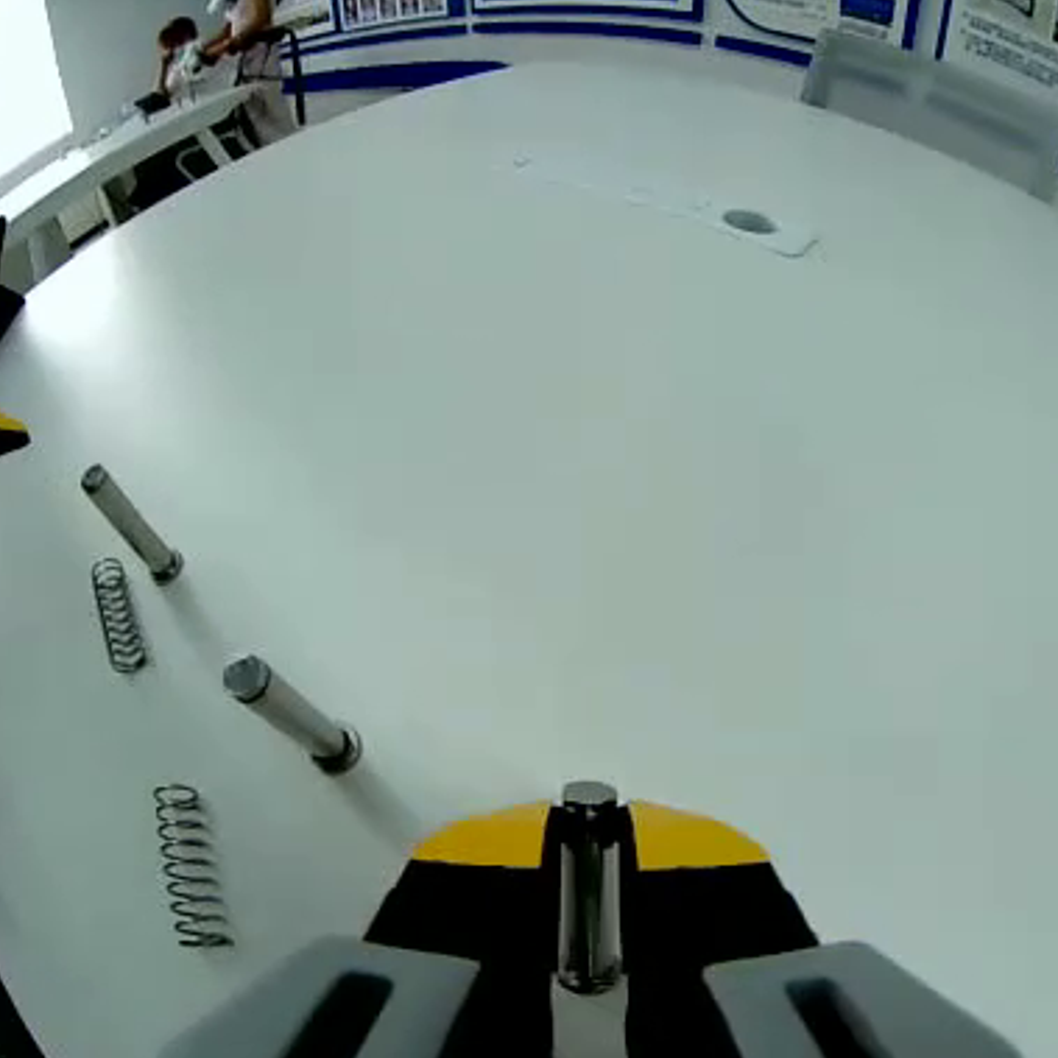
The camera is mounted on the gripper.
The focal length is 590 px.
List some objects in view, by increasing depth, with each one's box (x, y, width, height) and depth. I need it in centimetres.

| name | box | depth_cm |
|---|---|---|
| metal coil spring | [154, 784, 80, 165] | 12.4 |
| metal coil spring | [92, 556, 56, 117] | 17.1 |

